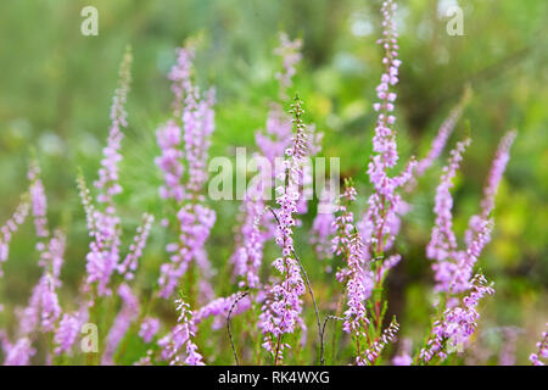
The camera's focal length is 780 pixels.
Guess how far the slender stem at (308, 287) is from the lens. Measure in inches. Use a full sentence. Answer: Relative to the camera, the slender stem at (308, 287) sits at a depth of 17.7 inches.
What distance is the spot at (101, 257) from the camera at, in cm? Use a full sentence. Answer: Relative to the camera, the spot at (101, 257) sits at a depth of 54.5 centimetres.
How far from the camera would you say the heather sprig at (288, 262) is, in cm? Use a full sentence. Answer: From the lens, the heather sprig at (288, 262) is about 43.6 centimetres away.
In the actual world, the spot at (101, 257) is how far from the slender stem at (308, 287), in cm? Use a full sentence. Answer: The straight-line distance between the spot at (101, 257) and the slender stem at (308, 287) is 17.1 centimetres.
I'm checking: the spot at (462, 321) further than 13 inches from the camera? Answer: Yes
